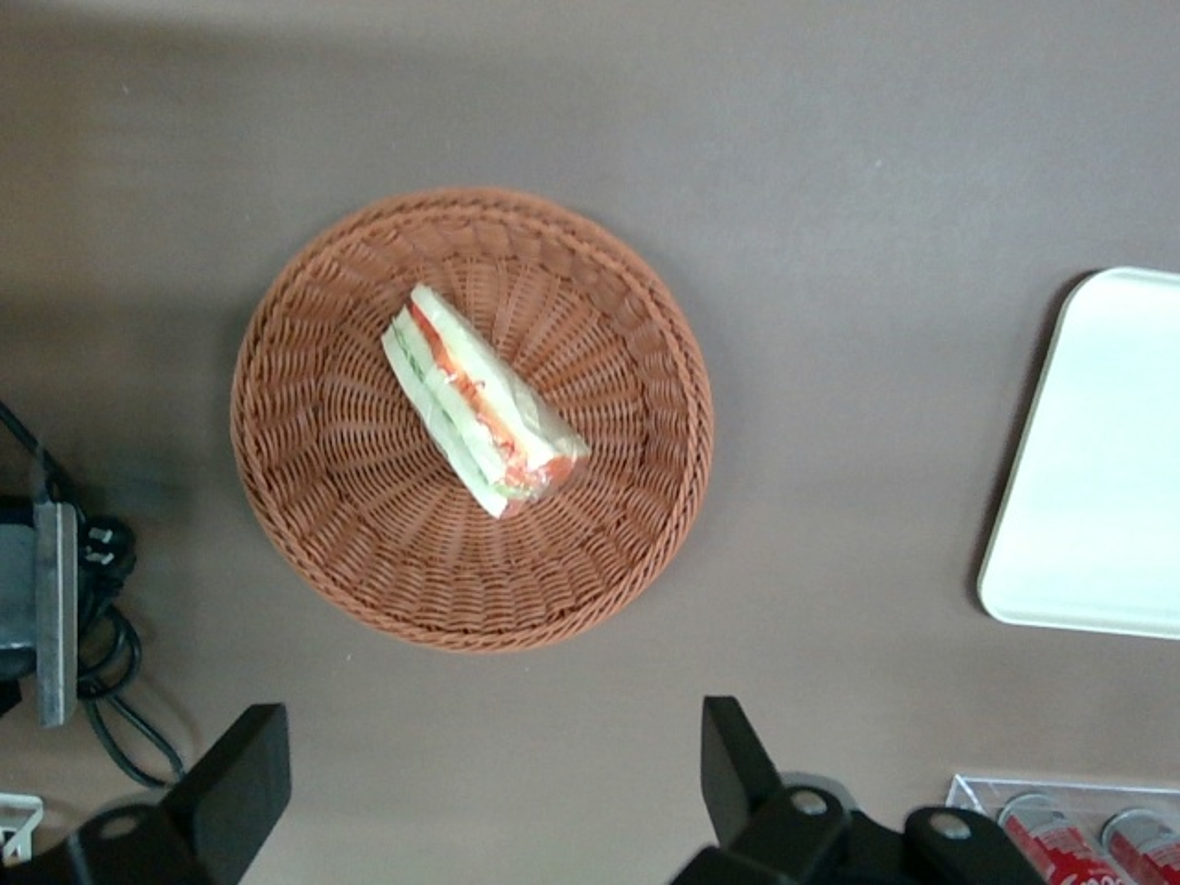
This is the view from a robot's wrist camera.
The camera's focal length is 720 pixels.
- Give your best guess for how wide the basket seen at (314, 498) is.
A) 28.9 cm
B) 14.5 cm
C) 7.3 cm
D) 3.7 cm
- A
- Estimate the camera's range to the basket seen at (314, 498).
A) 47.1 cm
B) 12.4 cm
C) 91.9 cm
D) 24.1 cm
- A
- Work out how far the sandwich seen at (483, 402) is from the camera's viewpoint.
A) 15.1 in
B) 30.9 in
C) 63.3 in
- A
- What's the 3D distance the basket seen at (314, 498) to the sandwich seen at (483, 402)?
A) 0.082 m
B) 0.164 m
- B
